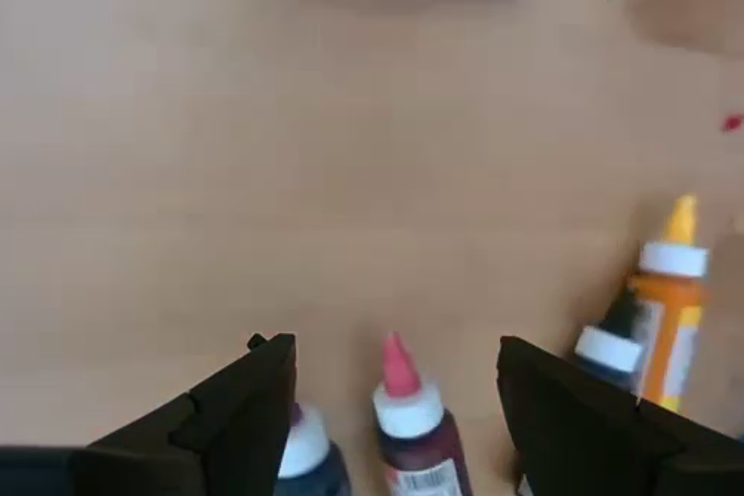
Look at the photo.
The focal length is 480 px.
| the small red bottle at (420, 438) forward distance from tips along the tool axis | 68 mm |
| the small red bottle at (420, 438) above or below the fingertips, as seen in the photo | below |
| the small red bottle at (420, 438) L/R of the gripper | right |
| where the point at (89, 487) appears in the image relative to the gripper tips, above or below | below |
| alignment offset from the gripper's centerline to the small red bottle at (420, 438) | right 19 mm, then down 79 mm |
